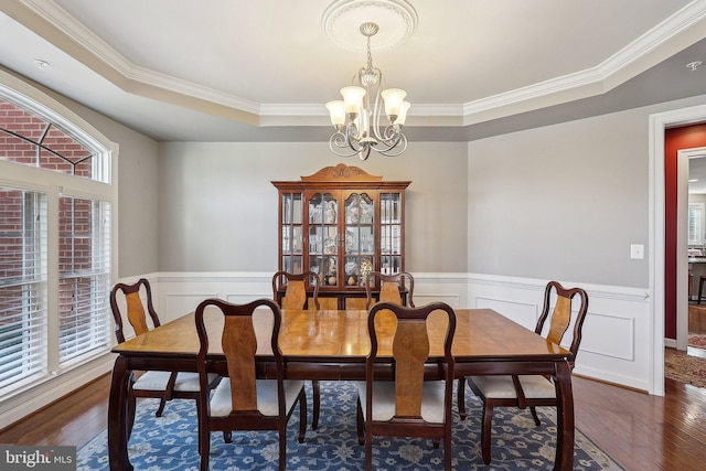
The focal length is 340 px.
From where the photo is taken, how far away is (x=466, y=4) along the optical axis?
1961mm

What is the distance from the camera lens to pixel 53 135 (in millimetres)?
2744

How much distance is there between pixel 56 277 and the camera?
267cm

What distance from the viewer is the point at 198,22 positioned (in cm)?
215

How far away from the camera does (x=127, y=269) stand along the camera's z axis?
356 cm

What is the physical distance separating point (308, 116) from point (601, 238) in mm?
3116

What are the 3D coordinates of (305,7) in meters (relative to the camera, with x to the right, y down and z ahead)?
(-0.28, -1.36, 2.00)

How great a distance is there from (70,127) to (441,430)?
11.8 ft

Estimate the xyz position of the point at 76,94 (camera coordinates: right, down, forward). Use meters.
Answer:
(-2.23, -1.14, 2.72)

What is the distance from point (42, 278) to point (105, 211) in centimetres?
88

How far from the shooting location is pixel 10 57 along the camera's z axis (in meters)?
2.17

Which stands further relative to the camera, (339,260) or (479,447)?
(339,260)

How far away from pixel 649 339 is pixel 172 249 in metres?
4.94

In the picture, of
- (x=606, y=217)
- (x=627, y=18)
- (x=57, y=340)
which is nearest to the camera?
(x=627, y=18)

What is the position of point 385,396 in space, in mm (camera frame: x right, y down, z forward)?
(177, 878, 1839)

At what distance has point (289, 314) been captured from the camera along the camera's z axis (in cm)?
260

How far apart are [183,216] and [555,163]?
4.21 metres

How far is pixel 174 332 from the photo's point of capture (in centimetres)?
208

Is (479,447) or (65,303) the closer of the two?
(479,447)

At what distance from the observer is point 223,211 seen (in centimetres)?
409

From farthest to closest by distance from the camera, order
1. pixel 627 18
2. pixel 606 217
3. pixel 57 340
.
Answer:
pixel 606 217
pixel 57 340
pixel 627 18

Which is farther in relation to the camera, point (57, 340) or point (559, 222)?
point (559, 222)

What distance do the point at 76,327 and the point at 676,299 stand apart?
618 cm
